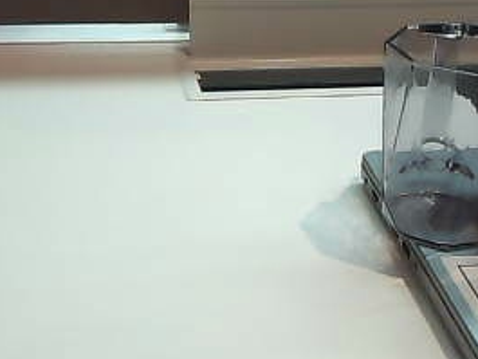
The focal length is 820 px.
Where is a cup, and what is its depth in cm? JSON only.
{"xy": [459, 78], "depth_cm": 41.0}
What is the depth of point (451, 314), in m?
0.398
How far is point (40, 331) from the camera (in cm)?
40.0
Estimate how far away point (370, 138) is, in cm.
61.4
